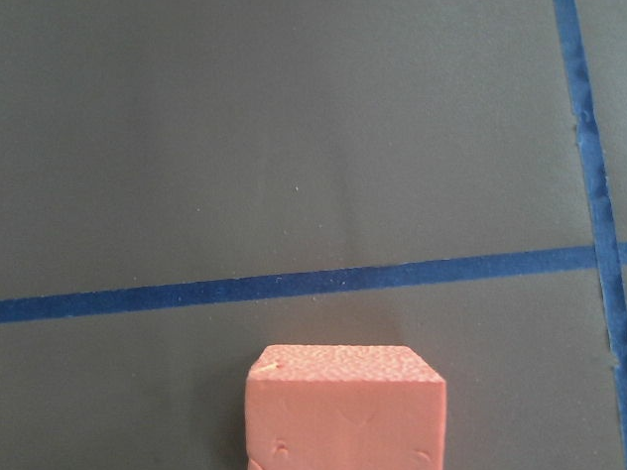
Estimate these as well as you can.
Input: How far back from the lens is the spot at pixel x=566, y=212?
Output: 197 mm from the camera.
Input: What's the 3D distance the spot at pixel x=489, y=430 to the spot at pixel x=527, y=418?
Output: Approximately 16 mm.
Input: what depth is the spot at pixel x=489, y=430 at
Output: The depth is 189 mm.
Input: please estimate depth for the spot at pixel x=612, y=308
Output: It's about 193 mm away.
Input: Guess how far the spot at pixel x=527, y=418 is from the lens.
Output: The depth is 189 mm.
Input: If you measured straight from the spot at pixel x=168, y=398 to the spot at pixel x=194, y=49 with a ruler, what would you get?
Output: It's about 152 mm.
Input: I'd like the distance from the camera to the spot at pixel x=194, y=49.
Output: The depth is 206 mm.
